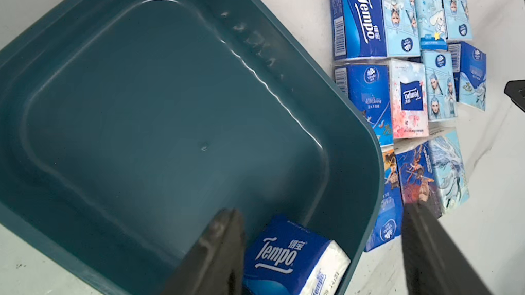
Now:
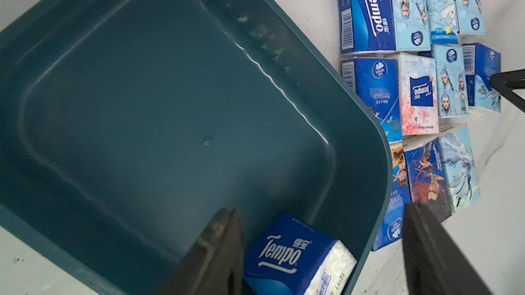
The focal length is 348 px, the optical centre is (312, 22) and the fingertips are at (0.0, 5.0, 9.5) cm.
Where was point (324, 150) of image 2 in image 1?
[318, 154]
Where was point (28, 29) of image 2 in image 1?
[35, 41]
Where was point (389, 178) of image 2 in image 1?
[381, 181]
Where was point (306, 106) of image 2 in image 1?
[300, 112]
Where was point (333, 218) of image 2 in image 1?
[327, 220]
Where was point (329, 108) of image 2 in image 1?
[324, 114]
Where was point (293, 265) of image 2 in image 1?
[289, 265]
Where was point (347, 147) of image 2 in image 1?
[340, 152]
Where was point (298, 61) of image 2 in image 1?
[293, 68]
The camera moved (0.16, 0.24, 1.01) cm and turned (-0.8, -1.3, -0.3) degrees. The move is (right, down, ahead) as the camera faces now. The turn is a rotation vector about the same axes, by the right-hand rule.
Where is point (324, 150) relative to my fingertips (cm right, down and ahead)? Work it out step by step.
In image 1: (318, 154)
Lens distortion: small
With the camera's turn undone = (318, 154) rotated by (0.8, 1.3, 0.3) degrees = (325, 149)
Shift in x = 325 - 324 = 1 px, too small to triangulate
Depth ~ 30.3 cm
Right of the camera ~ 1.0 cm
Down from the camera ~ 10.4 cm
From the fingertips = (right, down, depth) - fingertips = (1.0, 10.4, 30.3) - (0.0, 5.0, 9.5) = (1.0, 5.4, 20.8) cm
Between the fingers? no
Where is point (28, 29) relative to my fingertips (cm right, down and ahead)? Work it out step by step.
In image 1: (35, 41)
Lens distortion: small
With the camera's turn undone = (35, 41) rotated by (0.8, 1.3, 0.3) degrees = (48, 34)
Shift in x = 48 - 28 = 20 px
Pixels from centre = 48 - 312 = -264 px
Depth = (focal length * move right - pixels from centre * move ahead) / shift = (348 * 0.16 - (-264) * 1.01) / 20 = (55.68 - (-266.64)) / 20 = 322.32 / 20 = 16.1 cm
Right of the camera = (x - centre x) * depth / focal length = (28 - 312) * 16.1 / 348 = -13.1 cm
Down from the camera = (y - centre y) * depth / focal length = (29 - 22) * 16.1 / 348 = 0.3 cm
From the fingertips = (right, down, depth) - fingertips = (-13.1, 0.3, 16.1) - (0.0, 5.0, 9.5) = (-13.1, -4.7, 6.6) cm
Between the fingers? no
